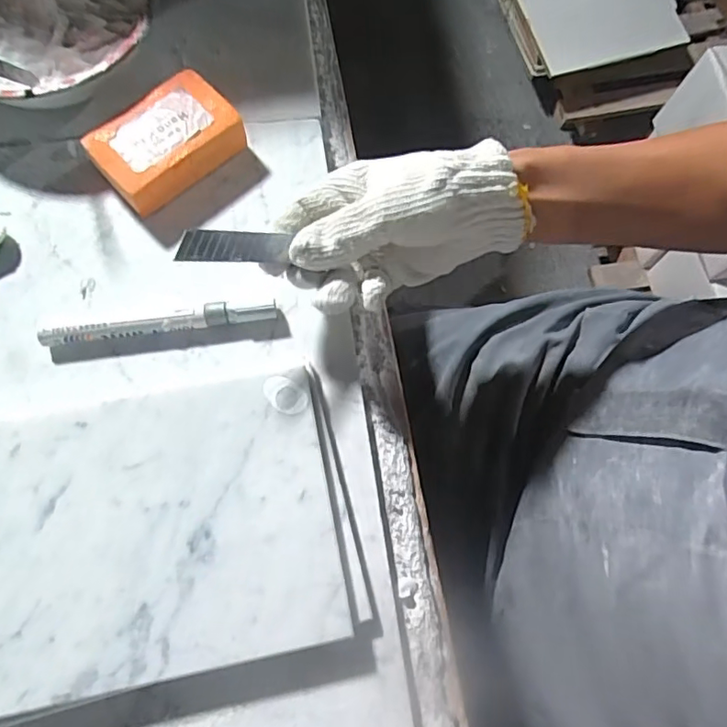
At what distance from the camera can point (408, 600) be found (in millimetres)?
327

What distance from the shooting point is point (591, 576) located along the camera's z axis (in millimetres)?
335

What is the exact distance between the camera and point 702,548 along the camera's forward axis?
0.902 feet

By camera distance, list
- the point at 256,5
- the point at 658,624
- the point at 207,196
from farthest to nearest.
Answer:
the point at 256,5
the point at 207,196
the point at 658,624

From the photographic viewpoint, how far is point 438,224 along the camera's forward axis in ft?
0.989

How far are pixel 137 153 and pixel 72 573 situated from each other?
10.17 inches

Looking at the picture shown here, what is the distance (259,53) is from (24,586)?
15.63 inches

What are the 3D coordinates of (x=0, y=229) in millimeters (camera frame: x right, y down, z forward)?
(-242, -89, 375)

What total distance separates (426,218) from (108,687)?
286 millimetres

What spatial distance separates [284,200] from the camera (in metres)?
0.391

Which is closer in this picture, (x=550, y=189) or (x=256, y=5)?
(x=550, y=189)

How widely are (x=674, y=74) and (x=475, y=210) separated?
1.362 meters

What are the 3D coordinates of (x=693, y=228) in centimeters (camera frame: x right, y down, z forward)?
(18.9, -7.8, 32.2)

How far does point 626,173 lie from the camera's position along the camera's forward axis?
31.6cm

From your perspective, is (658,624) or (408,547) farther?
(408,547)

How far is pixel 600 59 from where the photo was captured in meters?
1.357

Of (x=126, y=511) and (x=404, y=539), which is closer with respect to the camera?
(x=126, y=511)

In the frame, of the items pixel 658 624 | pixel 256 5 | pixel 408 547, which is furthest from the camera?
pixel 256 5

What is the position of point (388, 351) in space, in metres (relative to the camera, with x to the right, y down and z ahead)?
(0.017, -0.008, 0.380)

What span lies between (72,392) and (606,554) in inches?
13.20

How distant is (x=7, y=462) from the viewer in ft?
1.025

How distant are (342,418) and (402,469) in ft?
0.161

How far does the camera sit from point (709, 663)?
0.886 feet
